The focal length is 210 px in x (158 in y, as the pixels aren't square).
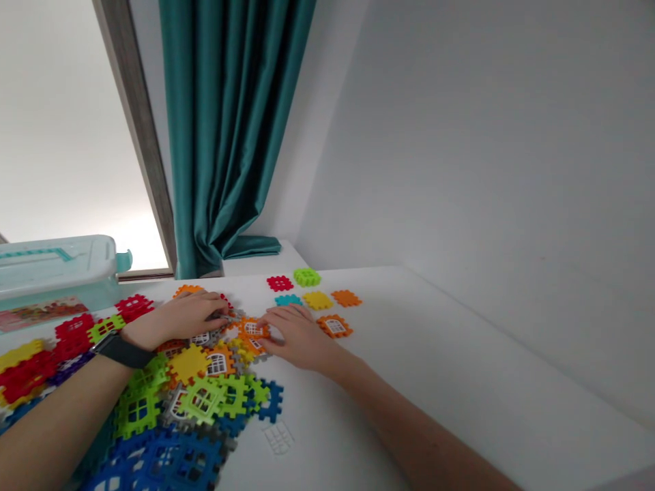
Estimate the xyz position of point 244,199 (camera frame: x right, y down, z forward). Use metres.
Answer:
(-0.327, -0.254, 0.819)

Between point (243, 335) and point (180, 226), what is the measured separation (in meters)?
0.673

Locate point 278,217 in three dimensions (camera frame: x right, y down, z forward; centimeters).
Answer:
(-26.7, -21.2, 117.9)

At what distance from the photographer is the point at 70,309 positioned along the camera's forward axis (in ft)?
0.807

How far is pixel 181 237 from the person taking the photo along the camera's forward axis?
0.769m

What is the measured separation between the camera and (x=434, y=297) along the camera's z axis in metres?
0.636

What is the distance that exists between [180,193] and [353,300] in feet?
2.305

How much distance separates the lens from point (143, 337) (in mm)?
198

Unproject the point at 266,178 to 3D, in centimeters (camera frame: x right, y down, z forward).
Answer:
(-21.5, -32.7, 76.2)

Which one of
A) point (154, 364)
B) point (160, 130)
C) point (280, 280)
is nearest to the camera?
point (154, 364)

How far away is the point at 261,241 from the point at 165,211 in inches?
20.27

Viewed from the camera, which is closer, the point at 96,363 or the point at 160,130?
the point at 96,363

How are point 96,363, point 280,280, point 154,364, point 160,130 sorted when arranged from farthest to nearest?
point 160,130 > point 280,280 > point 154,364 > point 96,363

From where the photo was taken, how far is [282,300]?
1.456 feet

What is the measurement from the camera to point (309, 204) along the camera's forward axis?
3.681 ft

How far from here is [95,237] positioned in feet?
1.008

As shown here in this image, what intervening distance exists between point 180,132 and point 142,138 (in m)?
0.209

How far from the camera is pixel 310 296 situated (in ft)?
1.583

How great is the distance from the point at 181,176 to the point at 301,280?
602mm

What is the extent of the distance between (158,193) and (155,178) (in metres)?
0.081

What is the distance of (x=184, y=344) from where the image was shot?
0.277 metres

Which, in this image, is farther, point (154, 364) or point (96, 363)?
point (154, 364)
